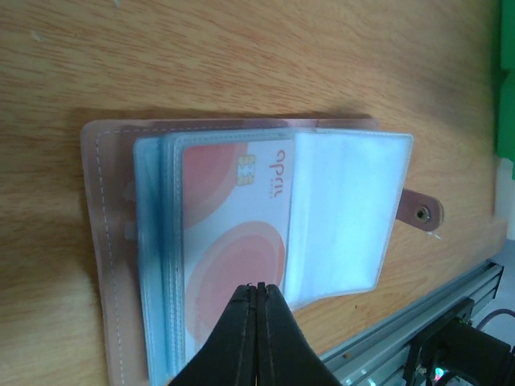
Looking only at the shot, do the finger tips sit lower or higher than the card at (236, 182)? Lower.
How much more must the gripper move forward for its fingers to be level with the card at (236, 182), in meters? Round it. About 0.03 m.
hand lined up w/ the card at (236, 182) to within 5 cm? Yes.
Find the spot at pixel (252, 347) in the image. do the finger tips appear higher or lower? Higher.
